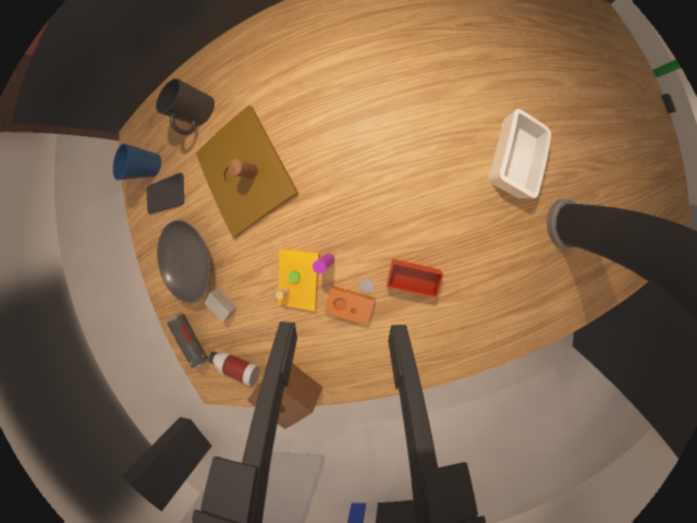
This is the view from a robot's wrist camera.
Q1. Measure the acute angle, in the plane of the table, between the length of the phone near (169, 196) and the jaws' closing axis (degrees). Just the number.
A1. 6

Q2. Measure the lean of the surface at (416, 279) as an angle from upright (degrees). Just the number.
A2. 90

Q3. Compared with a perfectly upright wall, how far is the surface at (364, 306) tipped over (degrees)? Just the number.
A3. 90

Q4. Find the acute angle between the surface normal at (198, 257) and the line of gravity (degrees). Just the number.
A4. 1

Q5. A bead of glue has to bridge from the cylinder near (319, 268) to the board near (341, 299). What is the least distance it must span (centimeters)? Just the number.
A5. 4

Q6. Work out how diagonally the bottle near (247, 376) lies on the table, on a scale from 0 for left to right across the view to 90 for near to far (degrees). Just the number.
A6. 11

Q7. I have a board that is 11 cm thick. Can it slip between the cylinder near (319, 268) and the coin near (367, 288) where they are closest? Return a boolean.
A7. False

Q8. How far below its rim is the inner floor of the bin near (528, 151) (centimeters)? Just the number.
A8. 4

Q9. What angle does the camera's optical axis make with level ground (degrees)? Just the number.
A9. 75

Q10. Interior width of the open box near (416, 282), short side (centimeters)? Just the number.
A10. 4

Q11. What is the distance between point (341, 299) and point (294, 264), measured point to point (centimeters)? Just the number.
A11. 10

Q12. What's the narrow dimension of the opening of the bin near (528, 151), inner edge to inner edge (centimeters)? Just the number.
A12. 6

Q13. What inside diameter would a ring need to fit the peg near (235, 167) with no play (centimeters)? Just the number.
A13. 3

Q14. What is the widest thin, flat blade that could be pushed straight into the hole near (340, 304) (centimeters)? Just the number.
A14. 2

